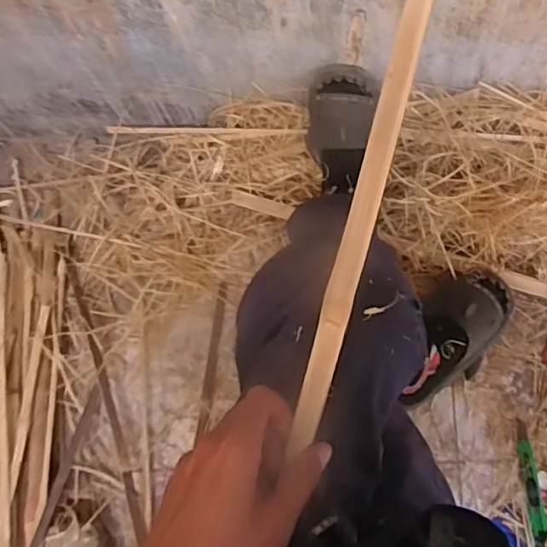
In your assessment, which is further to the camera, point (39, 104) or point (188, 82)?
point (39, 104)

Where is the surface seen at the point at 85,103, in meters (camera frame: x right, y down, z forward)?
(-0.335, -0.316, 1.019)

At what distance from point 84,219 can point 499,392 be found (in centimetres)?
80.2

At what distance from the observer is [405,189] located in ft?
3.075

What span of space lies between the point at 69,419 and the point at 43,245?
30.7cm

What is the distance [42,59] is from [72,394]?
54.4 centimetres

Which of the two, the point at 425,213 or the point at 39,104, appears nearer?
the point at 425,213

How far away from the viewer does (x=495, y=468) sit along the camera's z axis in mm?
914

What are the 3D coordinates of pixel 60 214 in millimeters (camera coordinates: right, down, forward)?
(-387, -123, 1101)

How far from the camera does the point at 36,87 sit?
0.978 meters

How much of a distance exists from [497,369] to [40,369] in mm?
764

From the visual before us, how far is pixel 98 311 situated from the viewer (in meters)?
1.061

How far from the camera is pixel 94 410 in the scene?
1.008m

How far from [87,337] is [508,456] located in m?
0.734

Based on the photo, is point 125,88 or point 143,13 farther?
point 125,88

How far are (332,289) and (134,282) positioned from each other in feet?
2.331

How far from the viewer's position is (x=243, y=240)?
105.7 centimetres

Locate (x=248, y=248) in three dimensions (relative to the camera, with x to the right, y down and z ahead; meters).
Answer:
(-0.041, -0.055, 1.057)

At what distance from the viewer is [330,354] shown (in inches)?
17.09

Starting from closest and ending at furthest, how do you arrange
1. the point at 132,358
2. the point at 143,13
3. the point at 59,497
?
1. the point at 143,13
2. the point at 59,497
3. the point at 132,358

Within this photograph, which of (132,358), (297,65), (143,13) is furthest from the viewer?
(132,358)

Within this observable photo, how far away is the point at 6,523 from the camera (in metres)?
0.953

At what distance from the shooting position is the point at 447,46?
30.40 inches
